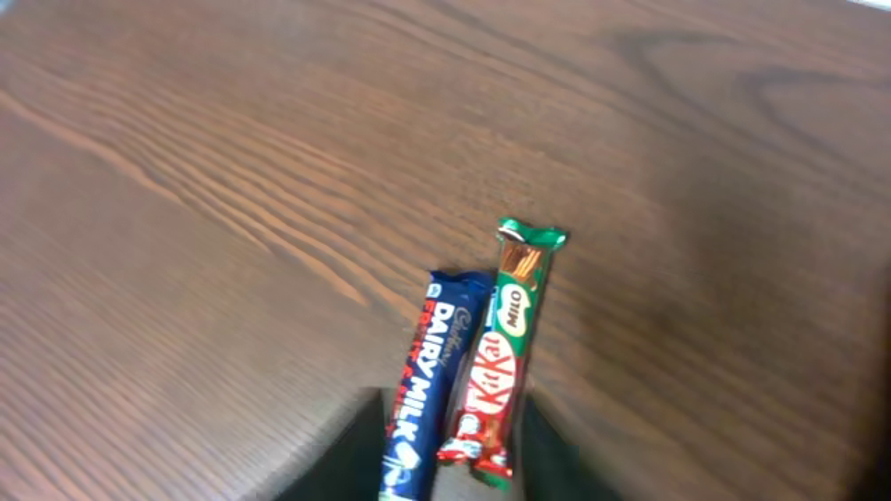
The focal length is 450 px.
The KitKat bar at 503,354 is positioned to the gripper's right.
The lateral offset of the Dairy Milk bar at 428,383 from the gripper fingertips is 10mm left.
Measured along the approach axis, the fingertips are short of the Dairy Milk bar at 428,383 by 109mm.
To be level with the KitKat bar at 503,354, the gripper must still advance 119mm.
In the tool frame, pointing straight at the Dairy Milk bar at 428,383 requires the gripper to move down.
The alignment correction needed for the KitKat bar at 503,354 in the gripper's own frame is 29mm right and 81mm down.
